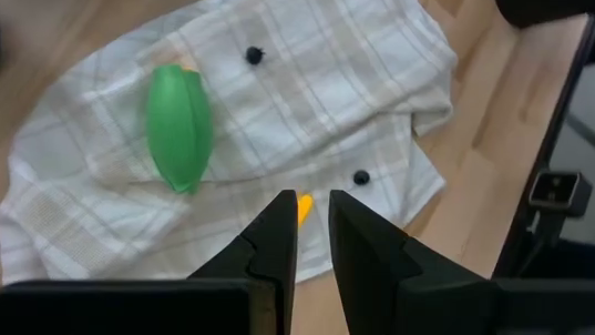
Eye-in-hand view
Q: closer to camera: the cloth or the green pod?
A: green pod
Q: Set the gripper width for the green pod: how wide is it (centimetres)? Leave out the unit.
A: 4.4
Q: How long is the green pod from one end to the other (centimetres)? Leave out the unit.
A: 8.8
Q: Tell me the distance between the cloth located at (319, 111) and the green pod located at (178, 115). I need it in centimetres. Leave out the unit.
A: 13.3
